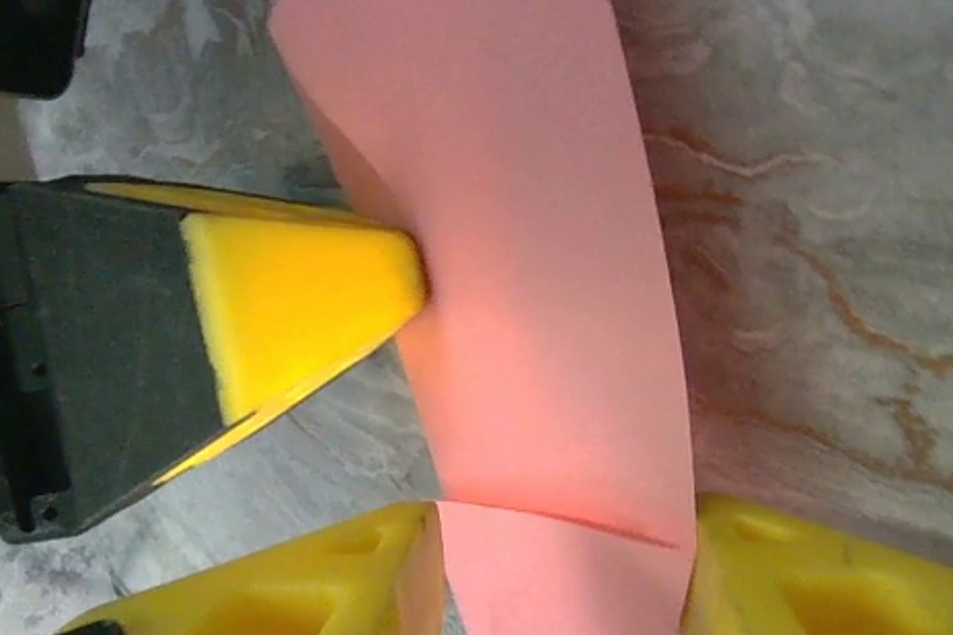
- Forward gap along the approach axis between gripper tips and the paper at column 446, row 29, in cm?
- 5.9 centimeters
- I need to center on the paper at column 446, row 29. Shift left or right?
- left
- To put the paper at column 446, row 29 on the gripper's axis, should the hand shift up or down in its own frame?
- up
